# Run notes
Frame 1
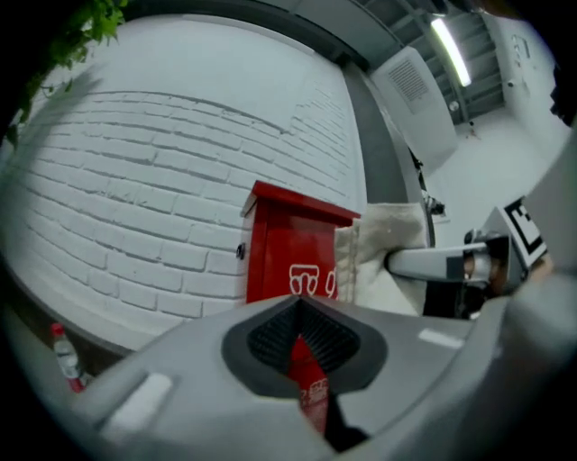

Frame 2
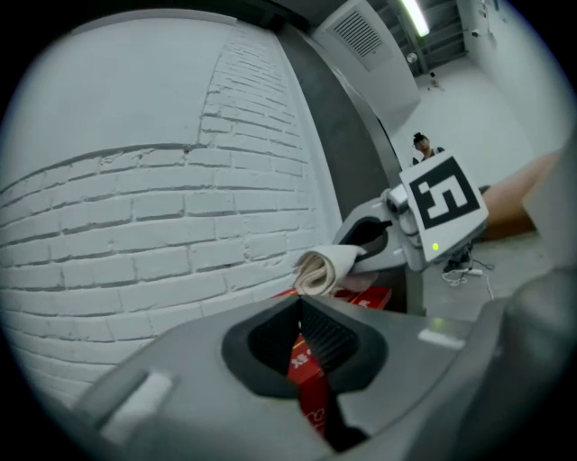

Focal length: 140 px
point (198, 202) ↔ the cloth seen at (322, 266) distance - 30 centimetres
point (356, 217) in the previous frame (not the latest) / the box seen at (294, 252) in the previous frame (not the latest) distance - 13 centimetres
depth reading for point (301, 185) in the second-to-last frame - 49 centimetres
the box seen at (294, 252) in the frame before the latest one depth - 18 centimetres
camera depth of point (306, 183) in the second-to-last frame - 51 centimetres
